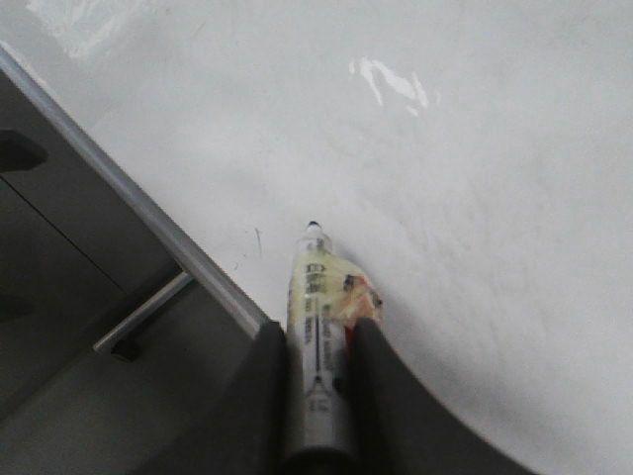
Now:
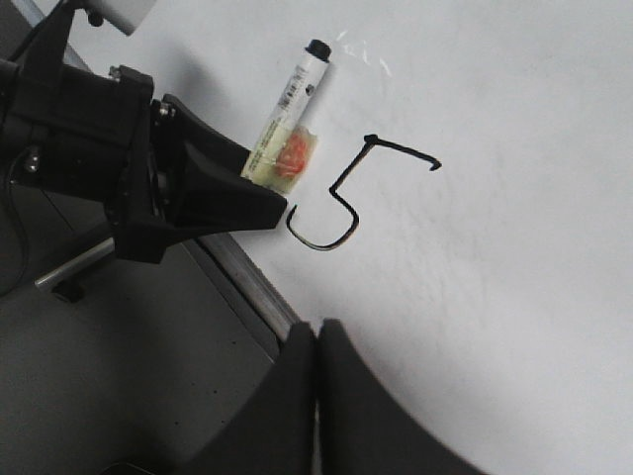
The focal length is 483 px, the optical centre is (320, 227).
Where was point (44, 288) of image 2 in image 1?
[102, 350]
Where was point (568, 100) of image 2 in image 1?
[615, 75]
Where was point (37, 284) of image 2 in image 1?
[95, 348]
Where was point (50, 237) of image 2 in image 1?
[102, 299]
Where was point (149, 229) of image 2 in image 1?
moved
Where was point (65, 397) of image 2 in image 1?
[135, 458]
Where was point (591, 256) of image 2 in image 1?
out of view
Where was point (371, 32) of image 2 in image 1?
[361, 39]
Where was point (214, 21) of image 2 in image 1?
[197, 61]
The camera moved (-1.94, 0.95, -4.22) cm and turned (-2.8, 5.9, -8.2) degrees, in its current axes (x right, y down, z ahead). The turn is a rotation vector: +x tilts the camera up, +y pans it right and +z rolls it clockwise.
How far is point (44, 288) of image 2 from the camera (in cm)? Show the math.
In image 1: (102, 350)
Lens distortion: small
Without the rotation = (102, 350) rotated by (2.8, -5.9, 8.2) degrees = (27, 294)
Shift in x = 27 − 44 = -17 px
Pixels from centre = 27 − 320 = -293 px
Depth = (focal length × move right − pixels from centre × move ahead) / shift = (483 × (-1.94) − (-293) × (-4.22)) / (-17) = (-937.02 − 1236.46) / (-17) = -2173.48 / (-17) = 127.9 cm
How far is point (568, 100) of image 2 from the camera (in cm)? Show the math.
In image 1: (615, 75)
Lens distortion: small
Without the rotation = (615, 75) rotated by (2.8, -5.9, 8.2) degrees = (573, 97)
Shift in x = 573 − 568 = 5 px, too small to triangulate
Depth ≈ 22.1 cm
